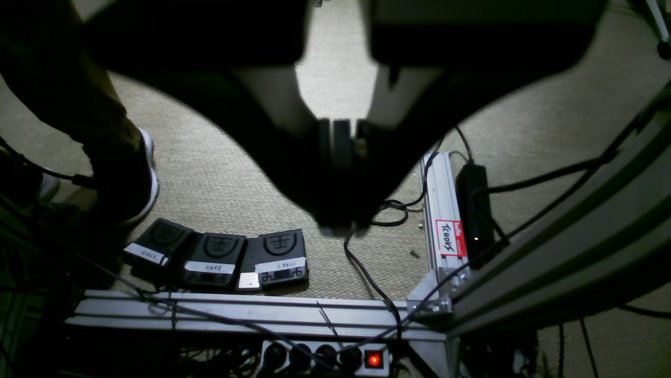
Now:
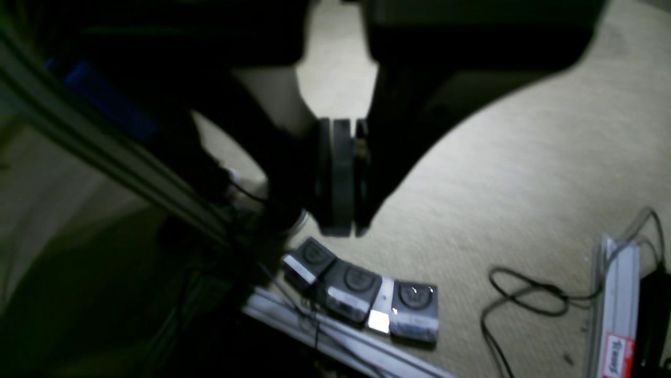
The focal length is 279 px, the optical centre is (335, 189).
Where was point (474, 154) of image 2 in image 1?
[320, 110]
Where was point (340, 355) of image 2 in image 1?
[204, 325]
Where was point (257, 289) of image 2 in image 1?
[88, 292]
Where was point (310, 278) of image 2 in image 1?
[162, 260]
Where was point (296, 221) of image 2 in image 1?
[144, 208]
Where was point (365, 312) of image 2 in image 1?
[231, 274]
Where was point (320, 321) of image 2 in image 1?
[176, 299]
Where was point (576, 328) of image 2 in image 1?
[416, 228]
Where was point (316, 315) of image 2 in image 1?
[172, 295]
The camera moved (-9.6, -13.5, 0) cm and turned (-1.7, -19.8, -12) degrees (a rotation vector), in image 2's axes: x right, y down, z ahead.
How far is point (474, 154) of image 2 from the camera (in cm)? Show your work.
Same point in image 1: (320, 110)
Lens distortion: small
Without the rotation = (320, 110) rotated by (1.7, 19.8, 12) degrees = (438, 106)
Shift in y = 106 - 154 = -48 px
Pixels from centre = 106 - 189 = -83 px
Depth = (focal length * move down - pixels from centre * move ahead) / shift = (279 * (-13.5) - (-83) * 0) / (-48) = (-3766.5 - 0) / (-48) = -3766.5 / (-48) = 78.5 cm
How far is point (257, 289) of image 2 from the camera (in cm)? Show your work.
Same point in image 1: (88, 292)
Lens distortion: small
Without the rotation = (88, 292) rotated by (1.7, 19.8, 12) degrees = (214, 230)
Shift in y = 230 - 289 = -59 px
Pixels from centre = 230 - 189 = 41 px
Depth = (focal length * move down - pixels from centre * move ahead) / shift = (279 * (-13.5) - 41 * 0) / (-59) = (-3766.5 - 0) / (-59) = -3766.5 / (-59) = 63.8 cm
